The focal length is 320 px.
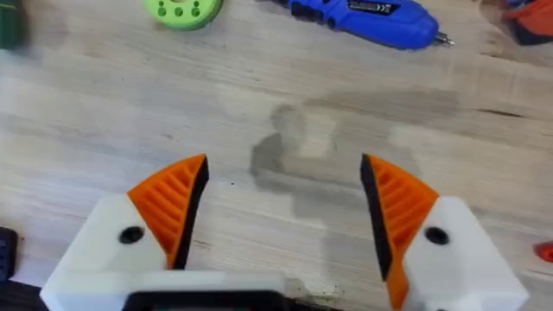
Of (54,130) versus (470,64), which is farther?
(54,130)

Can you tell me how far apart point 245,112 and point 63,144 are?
239 mm

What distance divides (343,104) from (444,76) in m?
0.117

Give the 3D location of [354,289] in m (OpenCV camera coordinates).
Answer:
(0.093, 0.175, 0.397)

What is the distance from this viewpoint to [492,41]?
349 millimetres

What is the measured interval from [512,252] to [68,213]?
0.558 metres

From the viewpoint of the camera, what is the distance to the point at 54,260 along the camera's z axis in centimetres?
42.3

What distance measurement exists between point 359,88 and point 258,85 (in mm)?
118

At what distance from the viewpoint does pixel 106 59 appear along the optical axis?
0.383m

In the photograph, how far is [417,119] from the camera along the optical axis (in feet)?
1.198

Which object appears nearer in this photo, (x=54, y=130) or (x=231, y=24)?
(x=231, y=24)

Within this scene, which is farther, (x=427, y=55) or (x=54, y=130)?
(x=54, y=130)

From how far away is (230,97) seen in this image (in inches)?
14.87

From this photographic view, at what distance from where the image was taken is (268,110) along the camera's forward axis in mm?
376

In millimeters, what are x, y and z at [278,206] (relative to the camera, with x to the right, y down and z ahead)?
(-2, 70, 391)

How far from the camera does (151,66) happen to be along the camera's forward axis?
0.380 meters

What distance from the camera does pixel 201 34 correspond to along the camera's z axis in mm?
371

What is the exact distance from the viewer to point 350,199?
1.257 feet

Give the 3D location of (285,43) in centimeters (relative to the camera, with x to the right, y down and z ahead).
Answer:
(0.6, -12.4, 36.5)

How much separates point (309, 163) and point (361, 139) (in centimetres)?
6.7

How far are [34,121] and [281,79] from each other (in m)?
0.317
